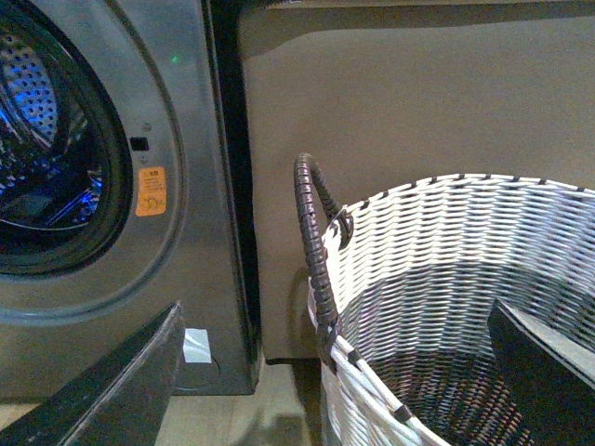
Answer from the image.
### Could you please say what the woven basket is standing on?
The woven basket is standing on the floor.

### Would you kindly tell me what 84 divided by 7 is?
12

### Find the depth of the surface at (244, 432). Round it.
The camera is 61 centimetres from the surface at (244, 432).

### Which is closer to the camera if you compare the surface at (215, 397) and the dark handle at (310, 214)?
Pretty sure it's the dark handle at (310, 214).

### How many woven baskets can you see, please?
One

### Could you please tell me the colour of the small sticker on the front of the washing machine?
Orange

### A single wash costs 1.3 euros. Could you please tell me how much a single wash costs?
A single wash costs 1.3 euros.

